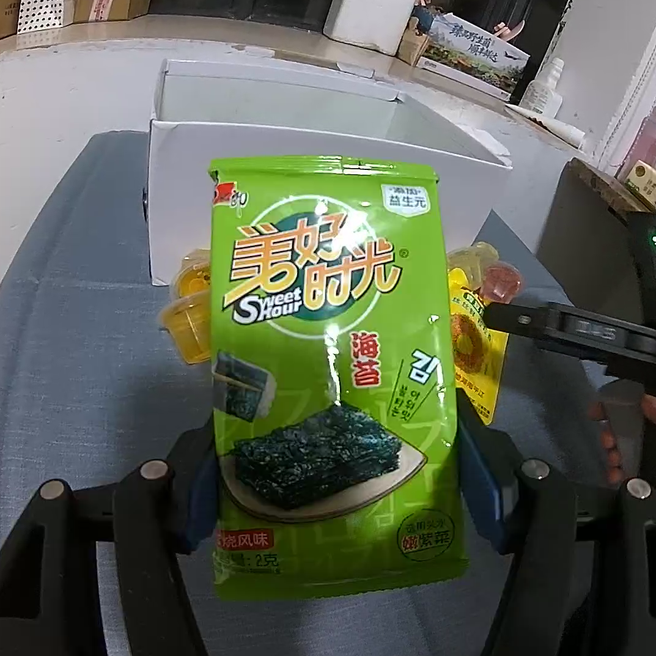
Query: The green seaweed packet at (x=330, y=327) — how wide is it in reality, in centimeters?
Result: 6.4 cm
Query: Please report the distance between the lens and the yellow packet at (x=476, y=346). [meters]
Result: 0.273 m
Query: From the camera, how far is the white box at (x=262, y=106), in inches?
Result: 14.4 in
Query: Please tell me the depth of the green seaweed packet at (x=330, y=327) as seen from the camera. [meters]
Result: 0.098 m
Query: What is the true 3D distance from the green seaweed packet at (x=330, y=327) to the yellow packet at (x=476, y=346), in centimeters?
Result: 20.5 cm
